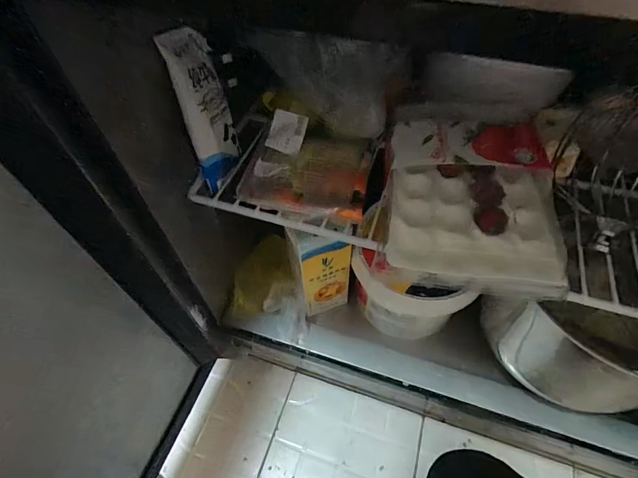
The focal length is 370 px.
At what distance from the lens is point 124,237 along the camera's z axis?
1.102 ft

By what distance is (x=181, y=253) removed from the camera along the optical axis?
1.408 ft

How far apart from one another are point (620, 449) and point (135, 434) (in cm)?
59.3

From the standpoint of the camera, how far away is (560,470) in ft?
2.04

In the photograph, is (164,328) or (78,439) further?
(164,328)

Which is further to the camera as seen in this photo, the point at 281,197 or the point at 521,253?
the point at 281,197

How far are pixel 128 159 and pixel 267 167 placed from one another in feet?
0.42

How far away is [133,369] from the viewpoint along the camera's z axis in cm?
37.0

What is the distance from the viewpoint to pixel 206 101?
367 millimetres

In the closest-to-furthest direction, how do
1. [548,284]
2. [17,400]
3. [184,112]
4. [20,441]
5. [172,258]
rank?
[17,400], [20,441], [548,284], [184,112], [172,258]

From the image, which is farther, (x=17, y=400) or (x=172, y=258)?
(x=172, y=258)

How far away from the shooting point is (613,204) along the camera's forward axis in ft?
1.31

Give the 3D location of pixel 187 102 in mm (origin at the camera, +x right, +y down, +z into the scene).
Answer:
(-126, -131, 355)

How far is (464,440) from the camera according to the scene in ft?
2.16

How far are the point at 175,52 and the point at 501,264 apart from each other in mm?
341

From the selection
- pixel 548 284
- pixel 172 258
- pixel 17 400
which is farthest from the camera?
pixel 172 258

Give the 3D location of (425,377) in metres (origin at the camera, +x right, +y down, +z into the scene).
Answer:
(0.152, 0.197, 0.525)

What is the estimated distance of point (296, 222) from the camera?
15.26 inches

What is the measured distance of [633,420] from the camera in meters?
0.48

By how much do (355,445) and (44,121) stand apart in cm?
66.0

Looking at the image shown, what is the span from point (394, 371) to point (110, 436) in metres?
0.36

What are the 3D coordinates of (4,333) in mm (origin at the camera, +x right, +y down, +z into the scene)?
(-160, 48, 189)

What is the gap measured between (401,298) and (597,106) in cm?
30.6
